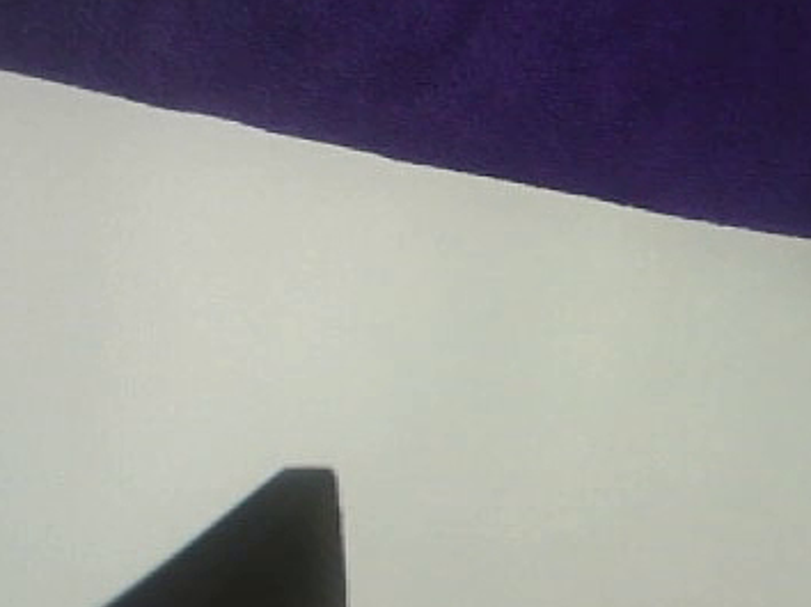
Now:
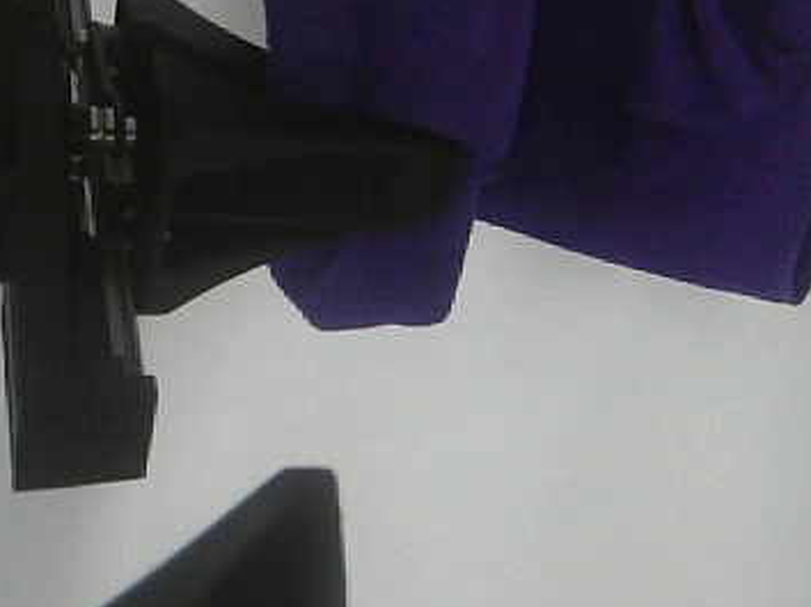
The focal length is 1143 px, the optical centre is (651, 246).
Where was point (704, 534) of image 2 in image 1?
[552, 532]
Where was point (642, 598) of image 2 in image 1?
[480, 605]
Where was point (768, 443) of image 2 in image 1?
[627, 423]
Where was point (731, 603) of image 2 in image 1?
out of view
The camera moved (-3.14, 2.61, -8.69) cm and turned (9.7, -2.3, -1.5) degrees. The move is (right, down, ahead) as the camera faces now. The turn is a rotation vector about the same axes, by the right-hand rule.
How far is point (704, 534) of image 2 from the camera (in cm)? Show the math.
Same point in image 1: (552, 532)
Lens distortion: small
Corrected for the turn = (552, 532) rotated by (-9.7, 2.3, 1.5) degrees = (583, 745)
Parallax in y = 745 - 534 = 211 px
Pixels from centre = 745 - 246 = 499 px
Depth = (focal length * move down - pixels from centre * move ahead) / parallax = (1143 * 2.61 - 499 * (-8.69)) / 211 = (2983.23 - (-4336.31)) / 211 = 7319.54 / 211 = 34.7 cm
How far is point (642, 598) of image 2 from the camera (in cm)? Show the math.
Same point in image 1: (480, 605)
Lens distortion: small
Corrected for the turn = (480, 605) rotated by (-9.7, 2.3, 1.5) degrees = (504, 825)
Parallax in y = 825 - 598 = 227 px
Pixels from centre = 825 - 246 = 579 px
Depth = (focal length * move down - pixels from centre * move ahead) / parallax = (1143 * 2.61 - 579 * (-8.69)) / 227 = (2983.23 - (-5031.51)) / 227 = 8014.74 / 227 = 35.3 cm
